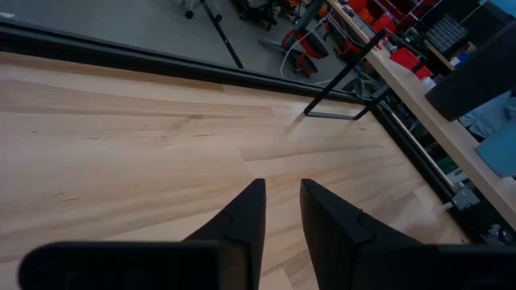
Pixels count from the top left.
1. which way to nudge the arm for the light-blue cup, left or right
(A) left
(B) right
B
2. Determine the axial distance between the fingertips and the light-blue cup.
(A) 0.235 metres
(B) 0.117 metres
(C) 0.058 metres
A
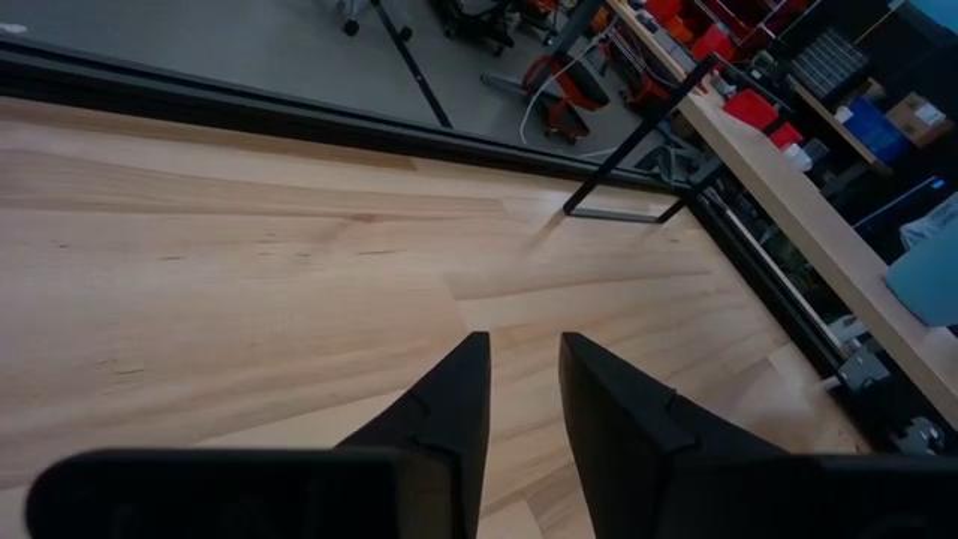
3. which way to nudge the arm for the light-blue cup, left or right
(A) left
(B) right
B
4. Determine the axial distance between the fingertips and the light-blue cup.
(A) 0.144 metres
(B) 0.237 metres
B
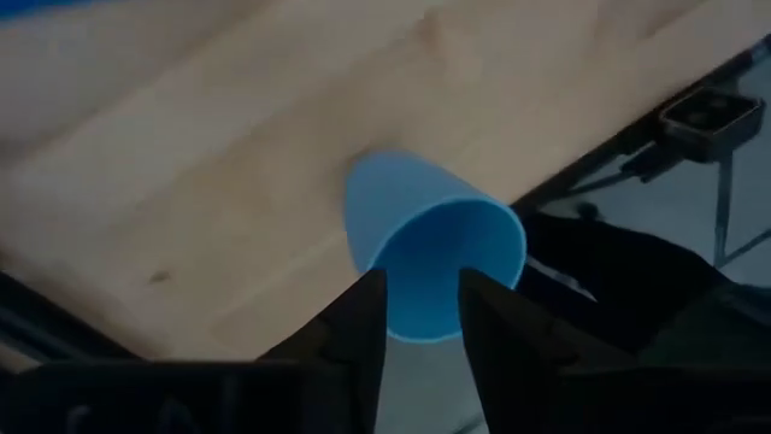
5. which way to nudge the arm for the smooth round light-blue cup, left or right
(A) left
(B) right
B
6. Determine the axial distance between the fingertips and the smooth round light-blue cup.
(A) 0.122 metres
(B) 0.570 metres
(C) 0.264 metres
A
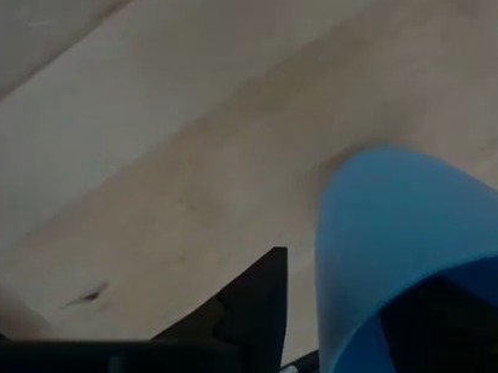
7. which way to nudge the arm for the light-blue cup, left or right
(A) right
(B) left
A
